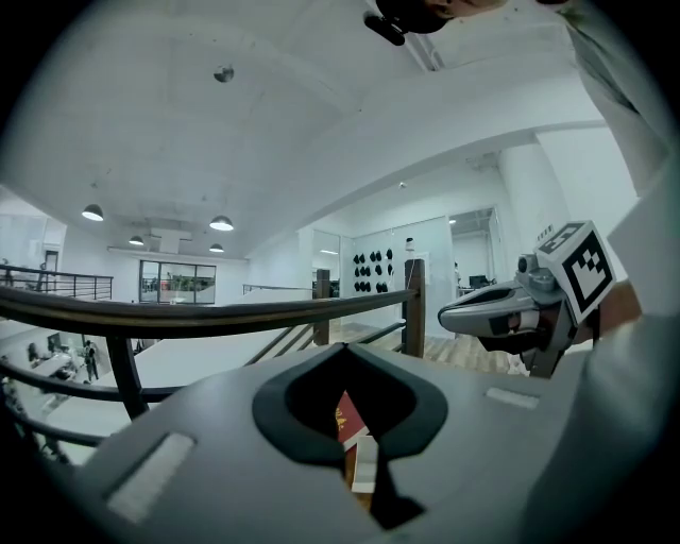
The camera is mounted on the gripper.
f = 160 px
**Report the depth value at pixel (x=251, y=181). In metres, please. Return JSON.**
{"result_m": 2.919}

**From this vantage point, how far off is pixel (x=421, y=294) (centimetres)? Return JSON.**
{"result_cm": 126.7}

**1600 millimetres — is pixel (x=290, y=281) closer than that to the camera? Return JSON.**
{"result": false}

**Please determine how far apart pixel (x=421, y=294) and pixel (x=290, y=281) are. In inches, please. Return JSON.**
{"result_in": 106.7}

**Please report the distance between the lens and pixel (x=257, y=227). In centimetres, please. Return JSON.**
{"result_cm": 387.5}

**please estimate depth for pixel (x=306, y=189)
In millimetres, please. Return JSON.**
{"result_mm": 2439}

